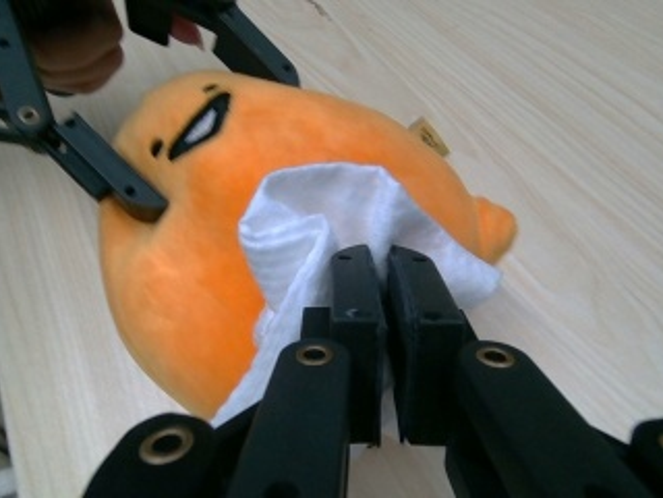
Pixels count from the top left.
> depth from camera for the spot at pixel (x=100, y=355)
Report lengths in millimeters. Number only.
196
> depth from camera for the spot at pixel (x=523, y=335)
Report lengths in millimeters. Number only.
193
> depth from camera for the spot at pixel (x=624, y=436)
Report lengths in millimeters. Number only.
168
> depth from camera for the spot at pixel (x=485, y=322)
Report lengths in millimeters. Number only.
197
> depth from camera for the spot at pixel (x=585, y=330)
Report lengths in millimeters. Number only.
193
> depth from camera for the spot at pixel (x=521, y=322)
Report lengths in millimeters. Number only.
196
